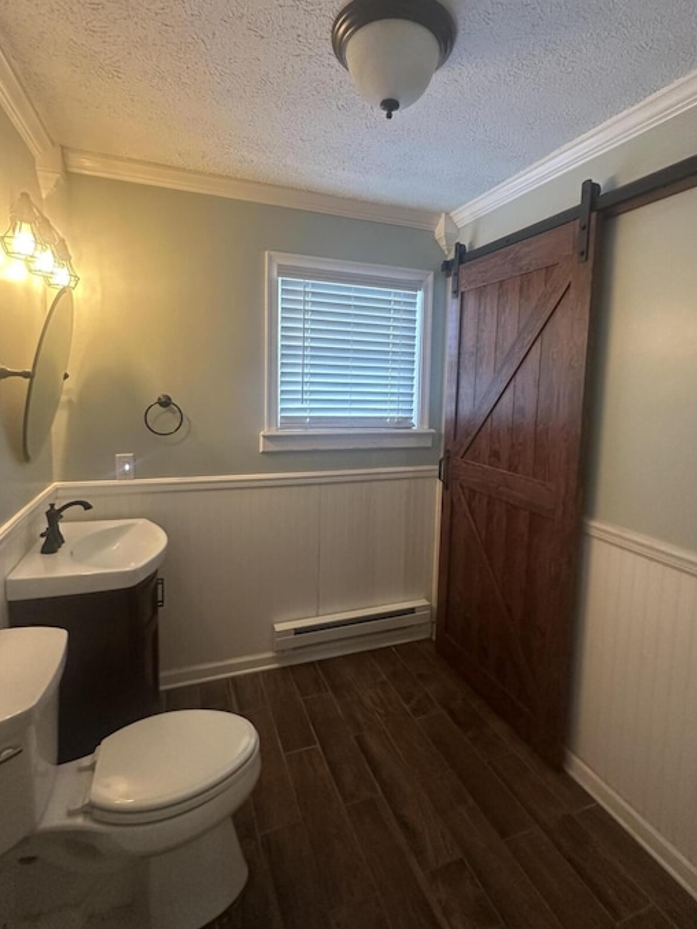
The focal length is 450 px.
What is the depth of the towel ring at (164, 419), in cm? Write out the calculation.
Opposite edges: (165, 394), (165, 438)
True size ≈ 20.1 cm
Apparent size = 438 - 394 = 44 px
Distance from the camera = focal length × true size / apparent size = 450 × 20.1 / 44 = 205.6 cm
